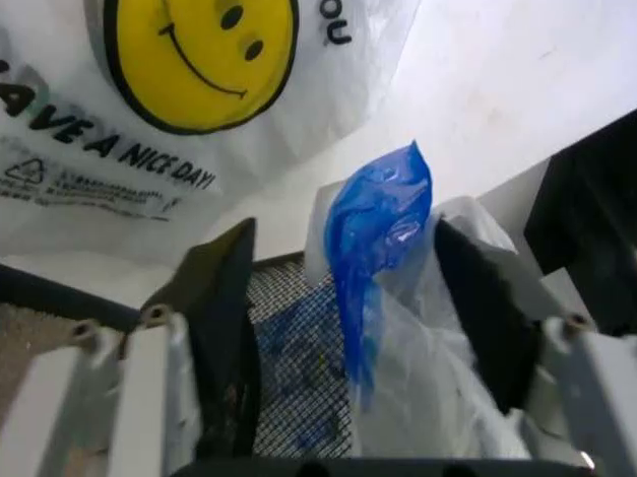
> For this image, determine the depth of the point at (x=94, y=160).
The camera is 20.9cm from the point at (x=94, y=160).
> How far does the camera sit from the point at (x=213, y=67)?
Somewhere near 22.2cm.
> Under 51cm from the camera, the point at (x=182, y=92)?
yes
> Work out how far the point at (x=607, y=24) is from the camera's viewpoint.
Looks like 39.9cm.
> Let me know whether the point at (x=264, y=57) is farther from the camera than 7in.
yes
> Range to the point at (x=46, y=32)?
It's roughly 15.2cm from the lens.
